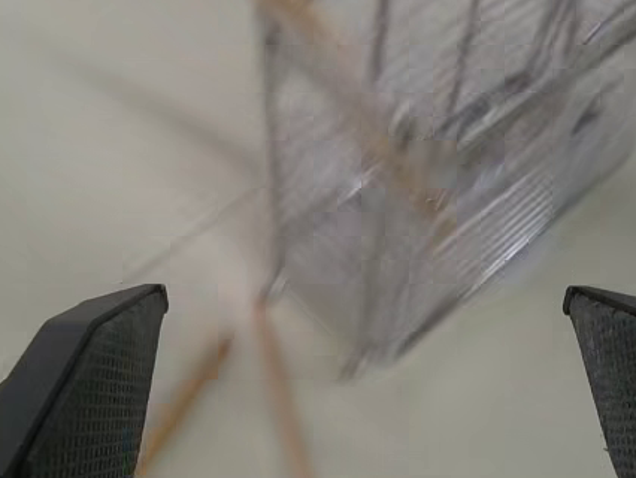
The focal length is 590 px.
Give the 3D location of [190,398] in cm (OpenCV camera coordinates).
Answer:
(-5.6, 6.9, 25.5)

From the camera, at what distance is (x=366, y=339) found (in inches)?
10.73

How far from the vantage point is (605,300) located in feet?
0.299

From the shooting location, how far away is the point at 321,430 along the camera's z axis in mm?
246

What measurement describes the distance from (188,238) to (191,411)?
3.85 inches

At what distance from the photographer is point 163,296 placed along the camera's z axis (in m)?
0.103

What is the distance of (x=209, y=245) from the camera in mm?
311

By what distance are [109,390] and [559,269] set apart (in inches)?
10.56

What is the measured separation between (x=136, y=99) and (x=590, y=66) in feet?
0.917

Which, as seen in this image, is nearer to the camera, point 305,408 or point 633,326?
point 633,326

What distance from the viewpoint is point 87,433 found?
6.8 centimetres

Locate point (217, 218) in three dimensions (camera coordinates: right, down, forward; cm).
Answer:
(-5.4, -1.1, 32.1)

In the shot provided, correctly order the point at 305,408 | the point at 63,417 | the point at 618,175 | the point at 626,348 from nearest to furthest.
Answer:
the point at 63,417 → the point at 626,348 → the point at 305,408 → the point at 618,175

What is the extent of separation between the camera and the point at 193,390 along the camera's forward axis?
25.8 centimetres

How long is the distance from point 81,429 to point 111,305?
0.022 metres

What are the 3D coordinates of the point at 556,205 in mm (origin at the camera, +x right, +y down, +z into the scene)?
(125, -18, 313)

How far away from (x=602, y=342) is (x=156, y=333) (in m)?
0.071

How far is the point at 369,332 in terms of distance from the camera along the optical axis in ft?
0.886

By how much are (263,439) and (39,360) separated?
7.40 inches

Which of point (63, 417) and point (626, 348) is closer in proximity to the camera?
point (63, 417)

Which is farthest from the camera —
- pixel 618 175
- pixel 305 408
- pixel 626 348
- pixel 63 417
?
pixel 618 175

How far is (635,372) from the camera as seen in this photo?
82 millimetres

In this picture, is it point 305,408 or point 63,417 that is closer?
point 63,417
